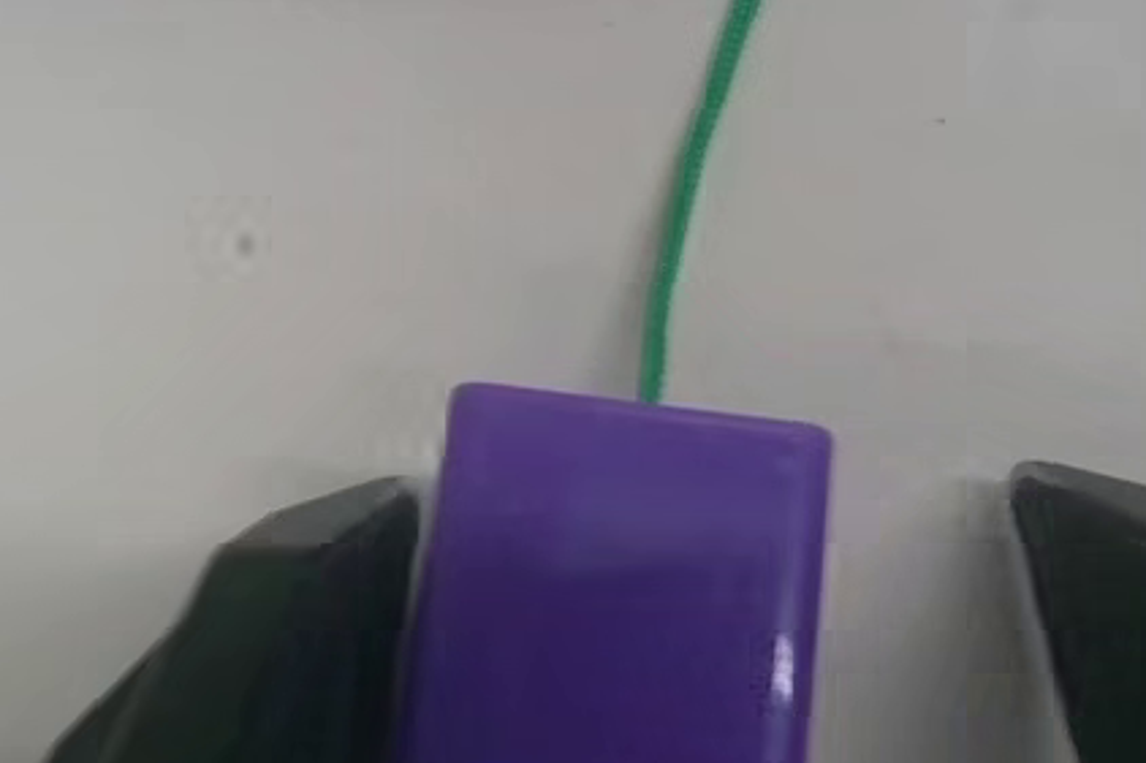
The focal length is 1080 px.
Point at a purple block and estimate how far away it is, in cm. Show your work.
Location: (620, 606)
Endpoints: (419, 582), (818, 631)
Size in pixels = √((818 − 419)² + (631 − 582)²) = 402 px
Physical size ≈ 3.1 cm
Depth = focal length × physical size / size in pixels = 1080 × 3.1 / 402 = 8.3 cm
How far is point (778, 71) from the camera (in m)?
0.114
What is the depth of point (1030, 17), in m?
0.116
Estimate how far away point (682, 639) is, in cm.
8.2
